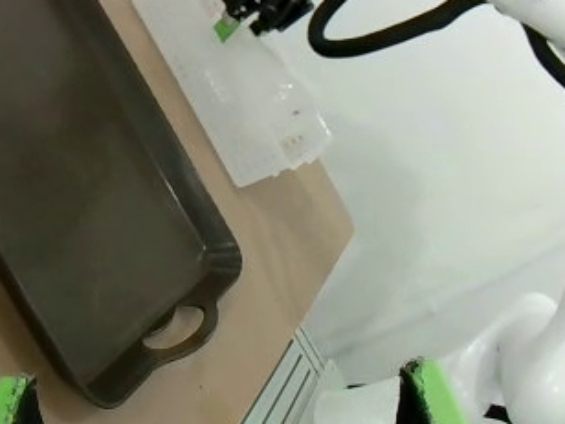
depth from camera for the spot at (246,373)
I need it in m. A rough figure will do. 0.62 m
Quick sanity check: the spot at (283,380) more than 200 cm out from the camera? no
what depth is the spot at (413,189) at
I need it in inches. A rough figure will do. 69 in
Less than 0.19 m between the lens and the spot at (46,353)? no
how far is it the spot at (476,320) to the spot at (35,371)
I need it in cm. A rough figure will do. 161 cm
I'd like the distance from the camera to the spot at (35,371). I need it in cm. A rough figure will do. 40 cm
